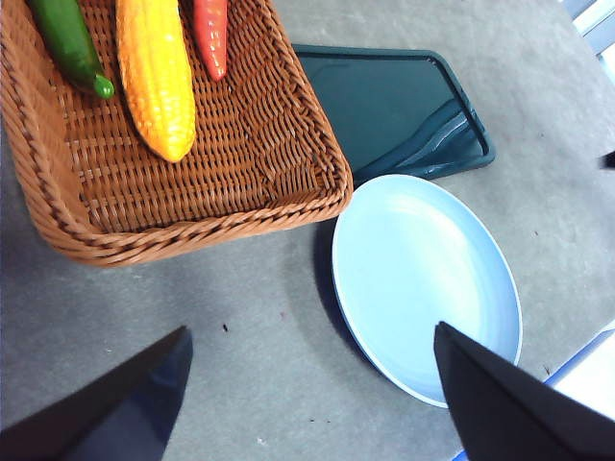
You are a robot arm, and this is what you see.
Camera distance of the point at column 458, row 249? -> ~0.436 meters
Is the distance from the camera to the point at column 505, row 54 greater than the distance to the point at column 237, row 110? Write 1 for yes and 0 for no. -> 1
Is the point at column 420, row 274 located more distant from the camera compared to the point at column 284, row 41? Write 1 for yes and 0 for no. -> 1
From this vantage point, how far off is the point at column 584, row 171? -> ~0.645 meters
Check whether the distance from the camera to the point at column 102, row 46 exceeds 0.14 meters. Write 1 for yes and 0 for no. -> 1
What distance separates the point at column 284, row 41 from the point at column 420, row 274? -> ~0.229 meters
